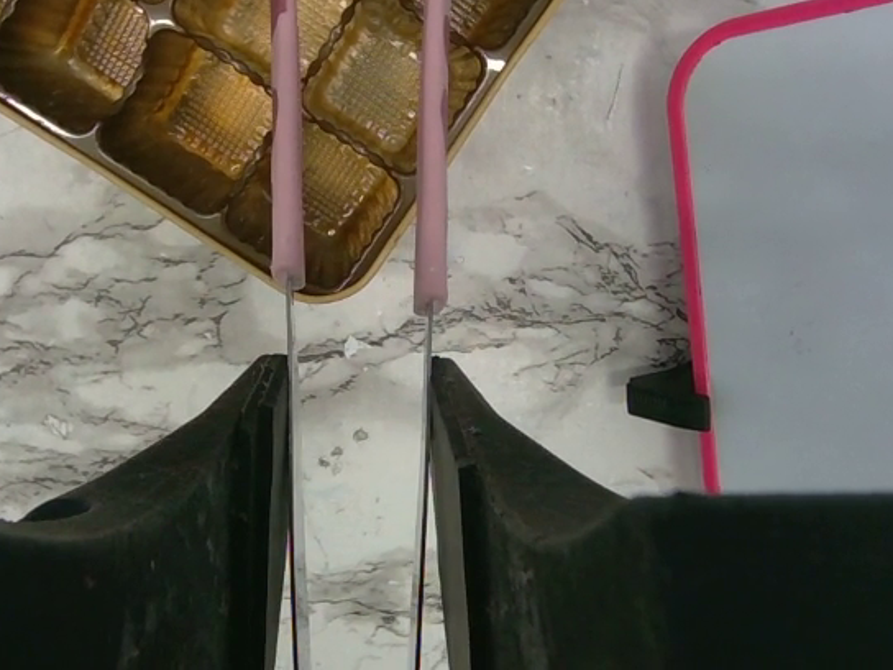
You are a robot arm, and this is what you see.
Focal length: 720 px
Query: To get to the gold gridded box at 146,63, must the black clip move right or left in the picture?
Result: left
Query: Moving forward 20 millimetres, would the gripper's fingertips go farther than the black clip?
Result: no
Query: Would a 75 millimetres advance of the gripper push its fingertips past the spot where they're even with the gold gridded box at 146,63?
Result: no
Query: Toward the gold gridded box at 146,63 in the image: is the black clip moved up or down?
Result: up
